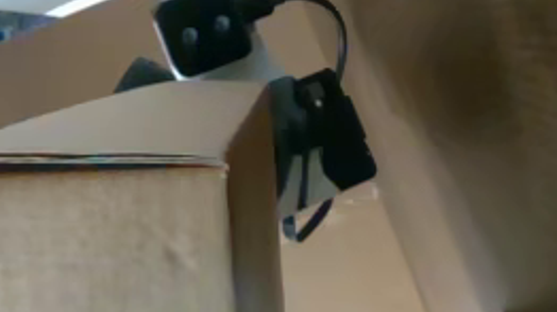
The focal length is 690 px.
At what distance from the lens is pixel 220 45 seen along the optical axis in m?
0.364

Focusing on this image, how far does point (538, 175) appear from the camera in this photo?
0.156 metres

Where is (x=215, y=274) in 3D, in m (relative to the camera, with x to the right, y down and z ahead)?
(-0.008, 0.016, 0.097)

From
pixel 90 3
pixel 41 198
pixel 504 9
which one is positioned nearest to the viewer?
pixel 41 198

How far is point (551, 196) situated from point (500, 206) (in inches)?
2.24

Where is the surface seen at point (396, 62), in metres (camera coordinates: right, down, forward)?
(0.054, -0.042, 0.308)

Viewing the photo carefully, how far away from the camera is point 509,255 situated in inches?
9.00

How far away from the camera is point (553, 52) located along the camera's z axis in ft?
0.380

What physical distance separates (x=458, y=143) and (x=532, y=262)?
5.7 cm

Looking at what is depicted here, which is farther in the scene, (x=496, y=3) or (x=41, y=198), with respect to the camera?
(x=496, y=3)

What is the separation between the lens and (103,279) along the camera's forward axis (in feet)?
0.318

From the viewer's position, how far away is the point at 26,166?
3.72 inches

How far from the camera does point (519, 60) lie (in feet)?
0.445

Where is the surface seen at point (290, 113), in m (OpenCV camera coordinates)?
(0.006, -0.020, 0.319)

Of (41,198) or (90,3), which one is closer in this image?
(41,198)

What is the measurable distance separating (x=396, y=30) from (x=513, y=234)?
101 millimetres

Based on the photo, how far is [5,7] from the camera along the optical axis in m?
0.831

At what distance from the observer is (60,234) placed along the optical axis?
9.6cm

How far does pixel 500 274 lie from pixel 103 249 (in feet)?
0.649

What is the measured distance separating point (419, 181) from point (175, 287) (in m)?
0.323

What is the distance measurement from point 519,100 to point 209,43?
0.238m

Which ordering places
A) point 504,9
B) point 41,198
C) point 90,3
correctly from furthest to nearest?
point 90,3 → point 504,9 → point 41,198
